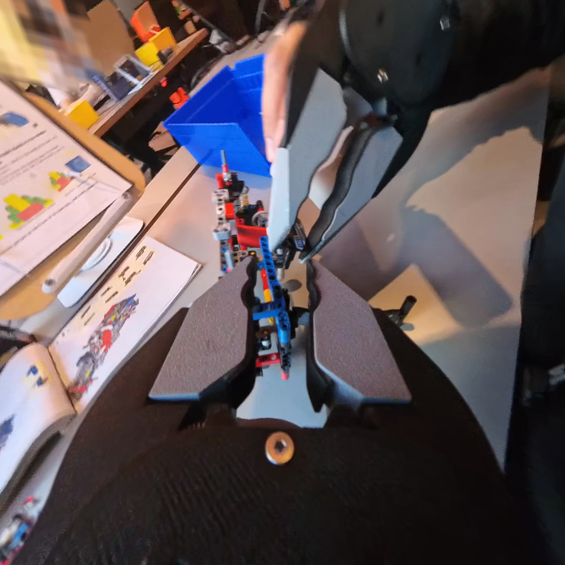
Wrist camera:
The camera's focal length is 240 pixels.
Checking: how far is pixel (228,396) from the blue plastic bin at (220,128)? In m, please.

0.404 m

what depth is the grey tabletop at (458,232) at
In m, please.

0.231 m

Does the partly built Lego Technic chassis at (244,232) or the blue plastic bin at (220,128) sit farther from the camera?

The blue plastic bin

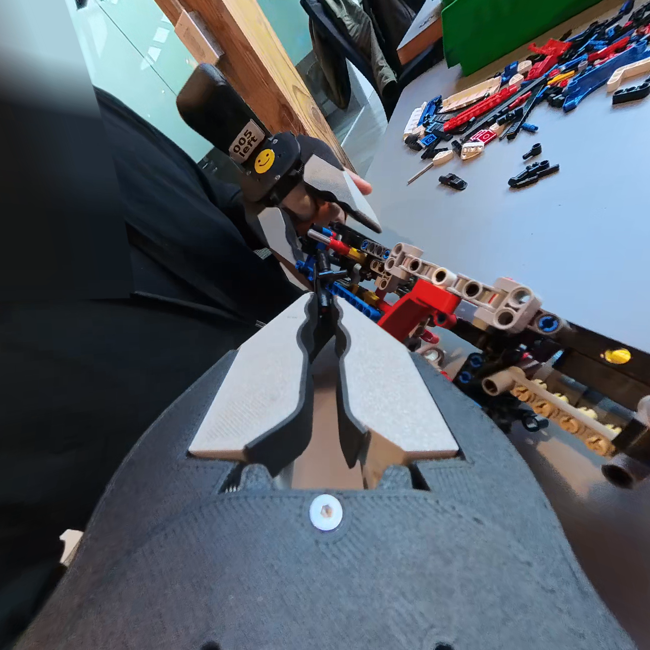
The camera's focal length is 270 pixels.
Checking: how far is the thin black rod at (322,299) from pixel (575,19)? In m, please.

0.575 m

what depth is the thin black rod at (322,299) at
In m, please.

0.143 m

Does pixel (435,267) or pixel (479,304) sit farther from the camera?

Pixel (435,267)

